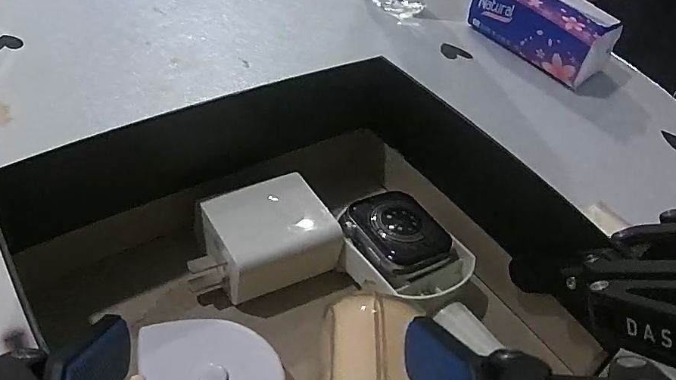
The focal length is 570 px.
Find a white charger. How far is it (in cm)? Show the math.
Position in the image: (270, 232)
Edge pixels: (188, 264), (330, 213)
Size in pixels = sqrt((330 - 188)^2 + (264 - 213)^2) = 151 px
True size ≈ 6.4 cm
Depth = focal length * true size / size in pixels = 570 * 6.4 / 151 = 24.2 cm
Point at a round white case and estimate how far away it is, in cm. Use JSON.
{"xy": [212, 379], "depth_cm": 19.1}
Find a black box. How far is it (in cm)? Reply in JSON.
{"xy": [185, 127], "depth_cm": 22.8}
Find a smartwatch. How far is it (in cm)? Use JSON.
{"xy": [392, 236], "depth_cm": 23.3}
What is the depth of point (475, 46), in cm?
44.8
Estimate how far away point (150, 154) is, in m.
0.23
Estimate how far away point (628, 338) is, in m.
0.15
